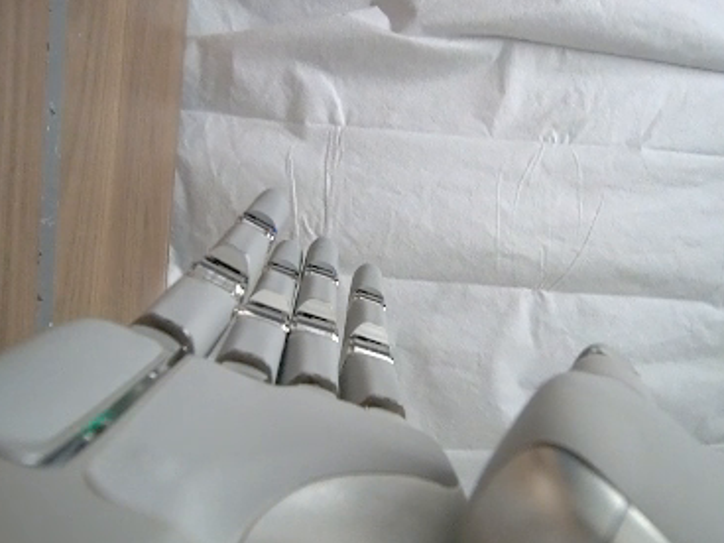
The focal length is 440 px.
[INFO] camera-to-surface at (585, 329) distance: 61.2cm
[INFO] nearer to lens (the surface at (20, 201) / the surface at (685, 270)): the surface at (20, 201)
[INFO] the surface at (142, 42) vs the surface at (394, 268) closest: the surface at (142, 42)
[INFO] estimated 3D distance, the surface at (142, 42) to the surface at (685, 270): 74.0cm
